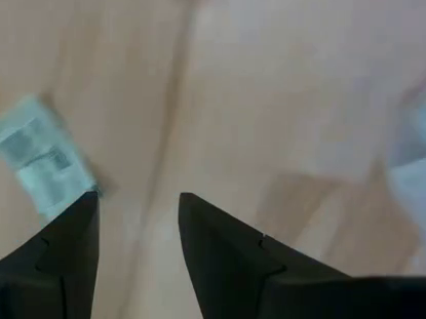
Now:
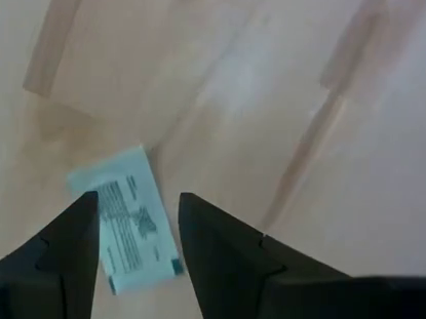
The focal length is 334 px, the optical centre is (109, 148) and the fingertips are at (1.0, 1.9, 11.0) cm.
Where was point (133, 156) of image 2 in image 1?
[30, 104]
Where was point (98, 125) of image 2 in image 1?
out of view
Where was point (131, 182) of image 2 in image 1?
[36, 125]
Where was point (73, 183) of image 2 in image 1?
out of view
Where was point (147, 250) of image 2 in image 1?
[65, 183]
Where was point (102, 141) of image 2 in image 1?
[0, 96]
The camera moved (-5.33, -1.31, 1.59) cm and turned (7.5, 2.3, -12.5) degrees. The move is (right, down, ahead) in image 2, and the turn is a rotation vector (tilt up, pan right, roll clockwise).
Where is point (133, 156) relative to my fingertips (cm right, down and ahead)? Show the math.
In image 1: (30, 104)
Lens distortion: small
Without the rotation = (30, 104) rotated by (-7.5, -2.3, 12.5) degrees = (24, 130)
Shift in x = 24 - 133 = -109 px
Pixels from centre = 24 - 109 = -85 px
Depth = (focal length · move right - pixels from centre · move ahead) / shift = (334 · (-5.33) - (-85) · 1.59) / (-109) = (-1780.22 - (-135.15)) / (-109) = -1645.07 / (-109) = 15.1 cm
Right of the camera = (x - centre x) · depth / focal length = (133 - 109) · 15.1 / 334 = 1.1 cm
Down from the camera = (y - centre y) · depth / focal length = (156 - 148) · 15.1 / 334 = 0.4 cm
Offset = (right, down, depth) - fingertips = (1.1, 0.4, 15.1) - (1.0, 1.9, 11.0) = (0.1, -1.5, 4.1) cm
Between the fingers? no
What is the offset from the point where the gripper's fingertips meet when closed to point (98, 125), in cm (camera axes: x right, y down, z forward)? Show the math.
In image 1: out of view, so can't triangulate
Depth ≈ 14.9 cm
Right of the camera = (x - centre x) · depth / focal length = (98 - 109) · 14.9 / 334 = -0.5 cm
Down from the camera = (y - centre y) · depth / focal length = (125 - 148) · 14.9 / 334 = -1.0 cm
Offset = (right, down, depth) - fingertips = (-0.5, -1.0, 14.9) - (1.0, 1.9, 11.0) = (-1.5, -2.9, 3.9) cm
Between the fingers? no
